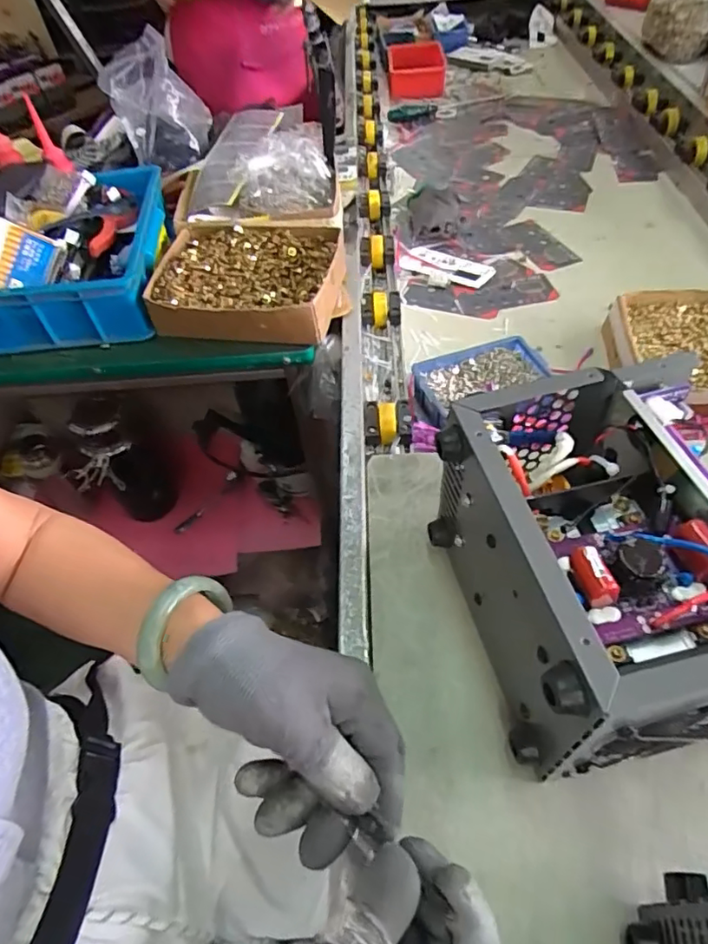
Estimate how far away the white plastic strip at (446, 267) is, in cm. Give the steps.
Edge pixels: (398, 251), (491, 279)
Actual size: about 15.1 cm
Apparent size = sqrt((491 - 398)^2 + (279 - 251)^2) = 97 px
Focal length: about 560 px
Distance from the camera = focal length * actual size / apparent size = 560 * 15.1 / 97 = 87.2 cm
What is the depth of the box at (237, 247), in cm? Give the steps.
Edge pixels: (144, 292), (345, 292)
Actual size: about 25.1 cm
Apparent size = 345 - 144 = 201 px
Distance from the camera = focal length * actual size / apparent size = 560 * 25.1 / 201 = 69.9 cm
